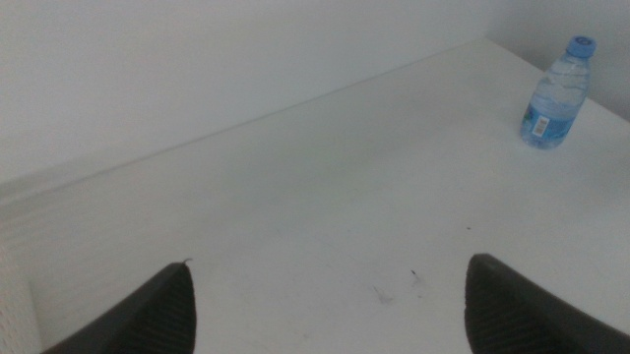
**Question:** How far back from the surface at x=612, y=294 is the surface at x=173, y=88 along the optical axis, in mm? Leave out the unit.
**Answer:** 120

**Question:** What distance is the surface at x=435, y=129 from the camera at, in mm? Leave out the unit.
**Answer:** 710

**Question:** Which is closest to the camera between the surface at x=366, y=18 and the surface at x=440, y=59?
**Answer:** surface at x=366, y=18

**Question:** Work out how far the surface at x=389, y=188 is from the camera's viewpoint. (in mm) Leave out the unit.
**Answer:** 623

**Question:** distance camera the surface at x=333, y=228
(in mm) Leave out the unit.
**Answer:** 576

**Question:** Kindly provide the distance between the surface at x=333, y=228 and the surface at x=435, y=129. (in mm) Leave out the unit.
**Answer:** 258

